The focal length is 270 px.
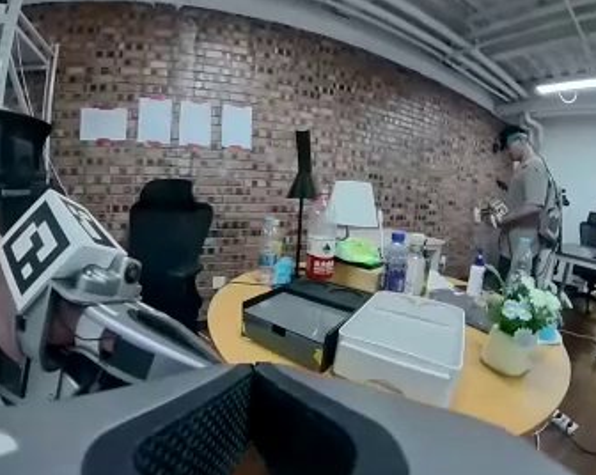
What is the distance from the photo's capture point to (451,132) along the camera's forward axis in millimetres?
2887

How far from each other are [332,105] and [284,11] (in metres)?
0.867

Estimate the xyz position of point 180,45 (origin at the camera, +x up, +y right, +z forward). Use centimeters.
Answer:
(135.2, -77.5, 150.8)

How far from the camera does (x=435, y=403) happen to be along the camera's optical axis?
347mm

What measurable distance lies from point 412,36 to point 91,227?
2.913m

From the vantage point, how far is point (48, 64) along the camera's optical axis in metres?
1.090

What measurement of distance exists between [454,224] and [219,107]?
2.926 meters

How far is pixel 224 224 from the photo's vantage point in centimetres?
186.6

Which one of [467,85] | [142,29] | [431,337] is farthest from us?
[467,85]

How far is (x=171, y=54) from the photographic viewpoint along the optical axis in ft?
4.903

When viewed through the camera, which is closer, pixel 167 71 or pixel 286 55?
pixel 167 71

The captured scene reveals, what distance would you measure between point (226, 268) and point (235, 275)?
93mm

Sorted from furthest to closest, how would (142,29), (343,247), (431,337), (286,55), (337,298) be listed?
(286,55), (142,29), (343,247), (337,298), (431,337)

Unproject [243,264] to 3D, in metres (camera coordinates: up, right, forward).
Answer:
(-0.210, -0.405, 1.989)

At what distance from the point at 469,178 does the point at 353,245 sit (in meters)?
3.108

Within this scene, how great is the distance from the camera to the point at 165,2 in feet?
4.554

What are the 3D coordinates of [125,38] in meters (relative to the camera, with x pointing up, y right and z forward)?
(1.376, -1.120, 1.330)

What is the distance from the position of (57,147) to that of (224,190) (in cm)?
117.7

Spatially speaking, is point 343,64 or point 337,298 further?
point 343,64

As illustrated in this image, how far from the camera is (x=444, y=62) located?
102.23 inches

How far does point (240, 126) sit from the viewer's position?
1802 mm

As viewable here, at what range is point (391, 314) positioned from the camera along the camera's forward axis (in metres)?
0.523

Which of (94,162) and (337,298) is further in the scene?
(94,162)
